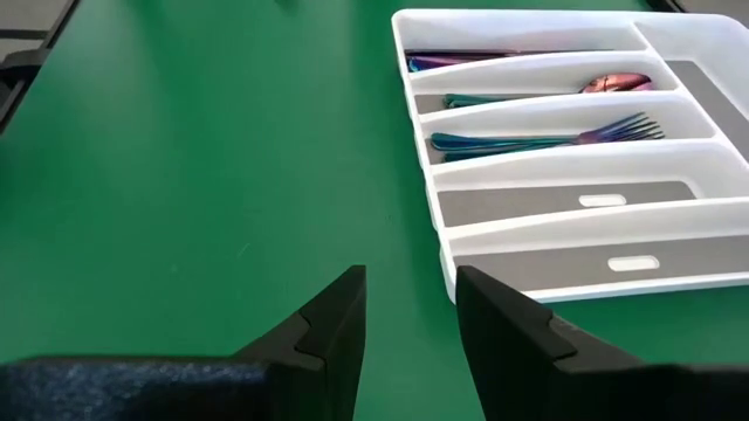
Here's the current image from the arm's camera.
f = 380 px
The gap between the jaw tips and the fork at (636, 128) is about 14 inches.
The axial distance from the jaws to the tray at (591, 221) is 7 inches.
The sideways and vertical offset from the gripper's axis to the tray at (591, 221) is 6 inches to the right and 2 inches down.
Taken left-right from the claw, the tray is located 6 inches to the right.
